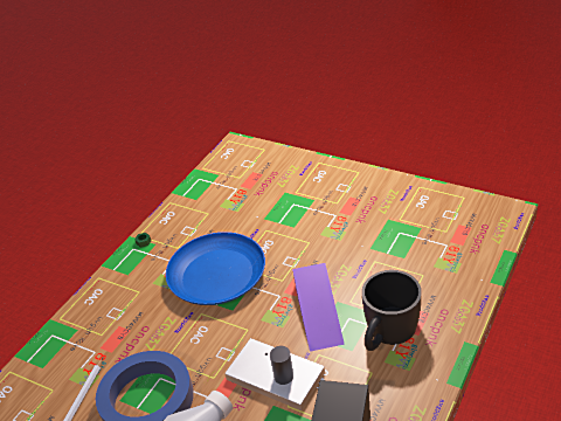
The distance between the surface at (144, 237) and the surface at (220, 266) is 13.5 cm.
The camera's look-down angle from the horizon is 41 degrees.
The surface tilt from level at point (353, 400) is 0 degrees.
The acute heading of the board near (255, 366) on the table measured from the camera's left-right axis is 30 degrees.
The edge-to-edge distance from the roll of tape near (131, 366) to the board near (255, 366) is 3.9 cm.
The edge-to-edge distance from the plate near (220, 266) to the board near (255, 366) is 6.7 cm.
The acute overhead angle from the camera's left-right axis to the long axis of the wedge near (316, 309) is 82 degrees.
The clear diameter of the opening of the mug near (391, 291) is 6.4 cm.
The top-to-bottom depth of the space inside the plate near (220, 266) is 1.6 cm.
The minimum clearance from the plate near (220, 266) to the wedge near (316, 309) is 4.2 cm.
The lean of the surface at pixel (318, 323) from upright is 75 degrees.
